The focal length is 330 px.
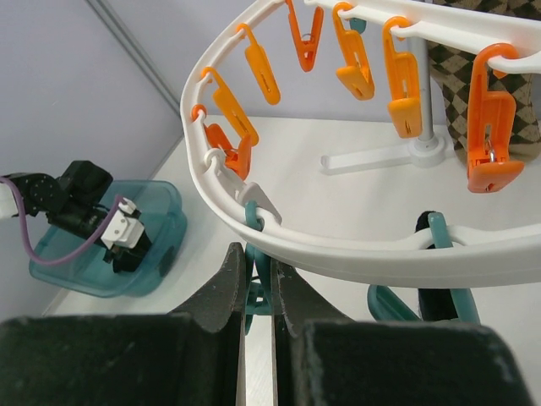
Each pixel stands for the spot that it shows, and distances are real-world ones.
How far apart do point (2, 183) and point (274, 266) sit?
538mm

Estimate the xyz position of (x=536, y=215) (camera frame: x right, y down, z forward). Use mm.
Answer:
(355, 13, 437)

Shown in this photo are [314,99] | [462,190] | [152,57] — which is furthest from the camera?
[152,57]

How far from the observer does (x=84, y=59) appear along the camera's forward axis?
2.491 ft

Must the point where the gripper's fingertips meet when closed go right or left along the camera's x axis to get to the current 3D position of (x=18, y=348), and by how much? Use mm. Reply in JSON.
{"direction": "left", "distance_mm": 21}

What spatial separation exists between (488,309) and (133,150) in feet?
2.828

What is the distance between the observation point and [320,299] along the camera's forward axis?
0.282 feet

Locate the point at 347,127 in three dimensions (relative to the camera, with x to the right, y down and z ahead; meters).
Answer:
(0.157, -0.160, 0.675)

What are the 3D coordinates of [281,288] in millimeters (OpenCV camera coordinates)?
(3, 23, 93)

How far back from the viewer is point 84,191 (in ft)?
1.789

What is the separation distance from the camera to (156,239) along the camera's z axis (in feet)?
1.970

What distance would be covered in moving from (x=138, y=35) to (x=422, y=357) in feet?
3.051

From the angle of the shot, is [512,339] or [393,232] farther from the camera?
[393,232]

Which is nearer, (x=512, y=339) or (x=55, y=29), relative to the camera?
(x=512, y=339)

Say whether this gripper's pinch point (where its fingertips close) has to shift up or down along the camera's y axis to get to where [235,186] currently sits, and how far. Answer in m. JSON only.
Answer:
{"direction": "up", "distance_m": 0.029}

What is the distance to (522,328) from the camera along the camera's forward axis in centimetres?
37.4

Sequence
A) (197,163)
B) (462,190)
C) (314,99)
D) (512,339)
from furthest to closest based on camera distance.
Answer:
(314,99)
(462,190)
(512,339)
(197,163)

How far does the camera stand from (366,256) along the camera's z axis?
0.326 feet

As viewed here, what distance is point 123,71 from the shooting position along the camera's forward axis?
83.5cm

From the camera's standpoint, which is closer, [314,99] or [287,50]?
[287,50]

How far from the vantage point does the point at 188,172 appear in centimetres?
80.7

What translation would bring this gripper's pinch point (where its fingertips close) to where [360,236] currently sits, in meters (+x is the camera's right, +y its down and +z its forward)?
(0.146, 0.028, 0.374)

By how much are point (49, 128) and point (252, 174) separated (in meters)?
0.469

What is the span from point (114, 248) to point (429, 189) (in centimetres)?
51.9

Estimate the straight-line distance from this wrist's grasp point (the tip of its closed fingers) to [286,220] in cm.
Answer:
45.2

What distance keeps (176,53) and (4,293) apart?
668 mm

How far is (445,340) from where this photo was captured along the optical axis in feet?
0.108
